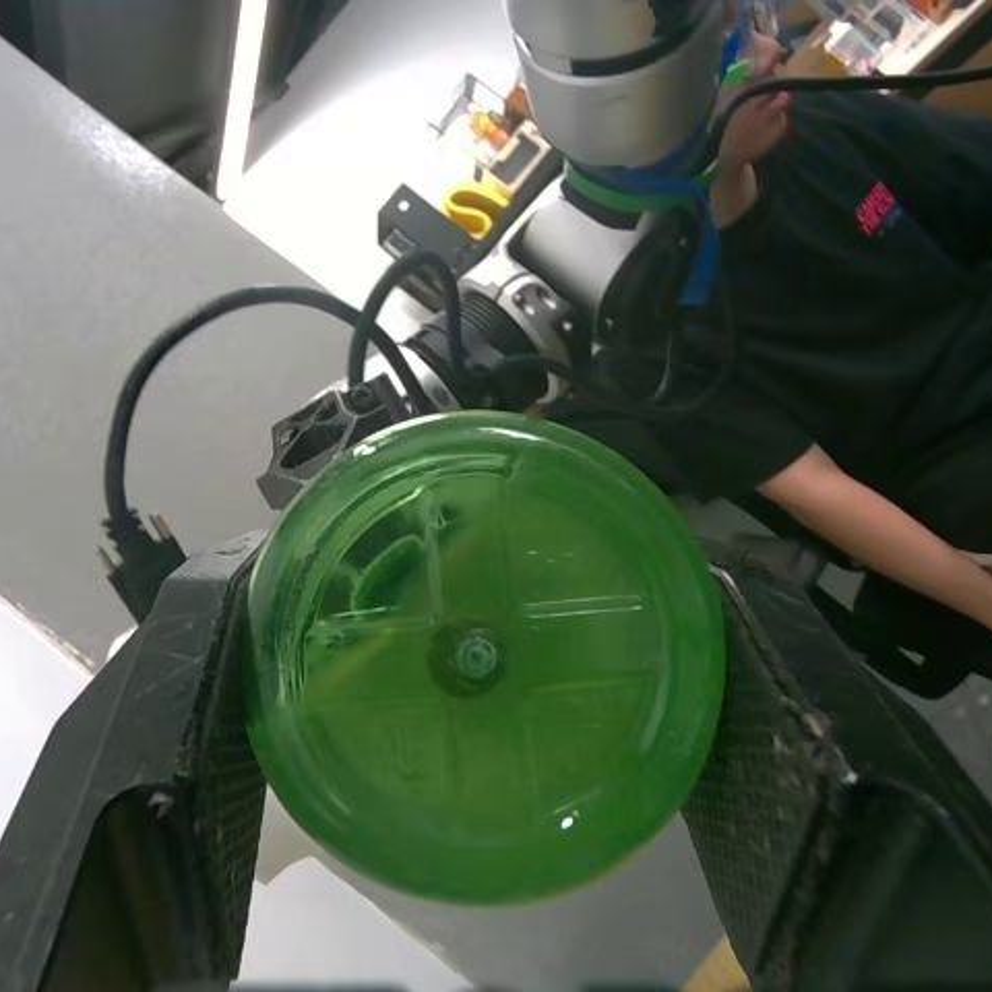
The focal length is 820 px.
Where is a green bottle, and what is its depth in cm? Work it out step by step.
Location: (488, 672)
Opposite edges: (486, 414), (486, 902)
Span in pixels = 902 - 414 = 488 px
Actual span ≈ 4.4 cm
Distance = focal length * actual span / span in pixels = 820 * 4.4 / 488 = 7.4 cm
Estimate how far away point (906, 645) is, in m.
0.933
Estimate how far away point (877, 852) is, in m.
0.058
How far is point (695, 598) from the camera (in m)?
0.074
